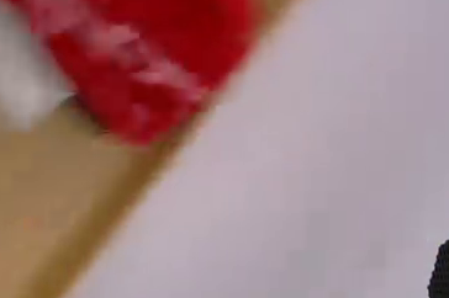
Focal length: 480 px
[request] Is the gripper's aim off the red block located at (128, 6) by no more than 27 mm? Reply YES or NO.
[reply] NO
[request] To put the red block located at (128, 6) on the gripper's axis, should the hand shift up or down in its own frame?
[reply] Go up.
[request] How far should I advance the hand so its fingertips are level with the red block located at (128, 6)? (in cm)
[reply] That'd be 5.7 cm.
